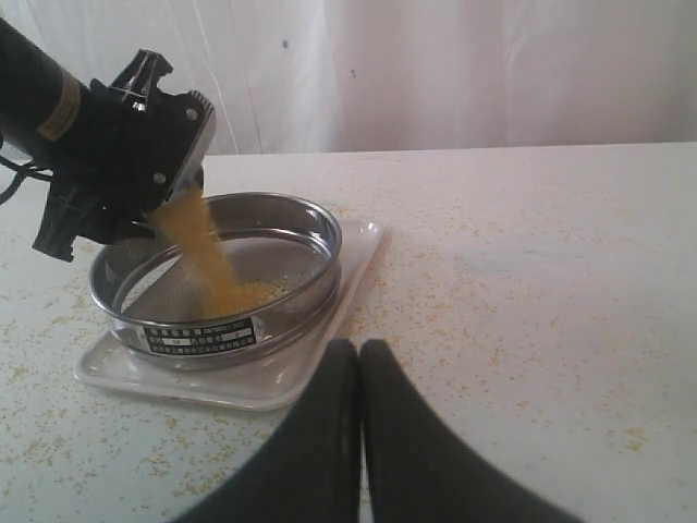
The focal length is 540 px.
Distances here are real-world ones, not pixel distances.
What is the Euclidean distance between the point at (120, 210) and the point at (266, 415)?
The straight-line distance between the point at (120, 210) and the point at (266, 415) is 16.8cm.
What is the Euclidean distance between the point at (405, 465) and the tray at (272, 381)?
The straight-line distance between the point at (405, 465) and the tray at (272, 381) is 32.1cm.
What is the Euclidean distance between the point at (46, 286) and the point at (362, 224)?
The straight-line distance between the point at (46, 286) and the point at (362, 224) is 32.2cm.
